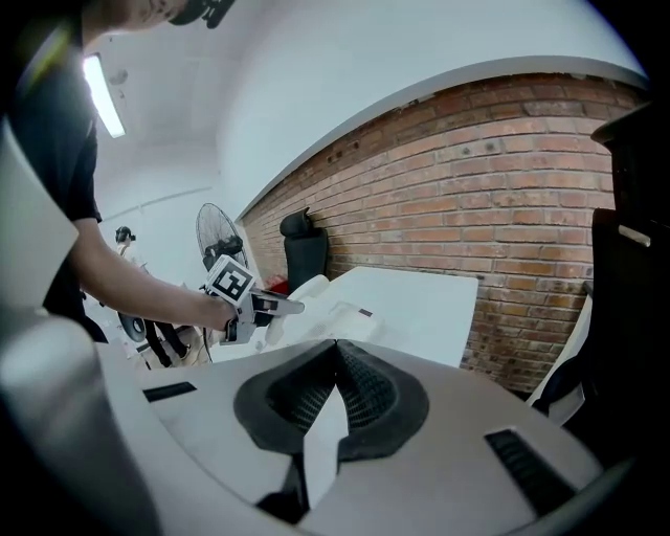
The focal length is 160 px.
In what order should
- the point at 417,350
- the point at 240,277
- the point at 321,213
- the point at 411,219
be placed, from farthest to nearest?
1. the point at 321,213
2. the point at 411,219
3. the point at 417,350
4. the point at 240,277

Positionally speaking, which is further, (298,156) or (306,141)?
(298,156)

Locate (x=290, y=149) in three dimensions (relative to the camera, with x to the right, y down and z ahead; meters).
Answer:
(-0.266, -0.686, 0.795)

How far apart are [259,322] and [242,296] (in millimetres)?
84

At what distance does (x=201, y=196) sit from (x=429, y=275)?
3.280m

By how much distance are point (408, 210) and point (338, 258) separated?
54.2 cm

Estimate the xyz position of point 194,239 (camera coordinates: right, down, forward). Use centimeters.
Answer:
(-232.5, -43.3, 208.8)

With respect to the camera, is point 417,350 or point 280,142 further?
point 280,142

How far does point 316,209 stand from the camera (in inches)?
40.57

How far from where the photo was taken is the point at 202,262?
86.57 inches

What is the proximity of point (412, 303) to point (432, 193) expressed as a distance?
1.382ft

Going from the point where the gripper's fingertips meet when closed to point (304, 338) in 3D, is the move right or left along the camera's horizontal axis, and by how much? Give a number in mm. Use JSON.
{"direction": "left", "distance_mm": 68}

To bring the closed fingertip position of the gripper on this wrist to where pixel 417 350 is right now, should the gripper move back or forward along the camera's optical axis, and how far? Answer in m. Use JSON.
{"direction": "forward", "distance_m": 0.199}

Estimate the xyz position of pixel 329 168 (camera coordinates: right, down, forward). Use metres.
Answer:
(-0.037, -0.559, 0.827)

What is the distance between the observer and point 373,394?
0.222ft

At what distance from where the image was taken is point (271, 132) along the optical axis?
86.4cm

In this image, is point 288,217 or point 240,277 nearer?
point 240,277

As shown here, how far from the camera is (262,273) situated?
254.5 centimetres

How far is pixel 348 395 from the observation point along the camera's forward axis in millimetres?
88

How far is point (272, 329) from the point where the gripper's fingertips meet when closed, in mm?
267

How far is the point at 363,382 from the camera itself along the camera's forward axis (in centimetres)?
7.5

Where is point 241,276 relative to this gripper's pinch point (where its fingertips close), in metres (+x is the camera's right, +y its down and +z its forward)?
(-0.159, -0.033, 0.149)

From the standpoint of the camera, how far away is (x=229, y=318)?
261 mm

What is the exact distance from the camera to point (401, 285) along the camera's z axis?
0.596 meters

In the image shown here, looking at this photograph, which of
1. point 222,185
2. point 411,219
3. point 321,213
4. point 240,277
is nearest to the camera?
point 240,277

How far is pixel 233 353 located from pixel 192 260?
266.1cm

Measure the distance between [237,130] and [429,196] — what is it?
2.020m
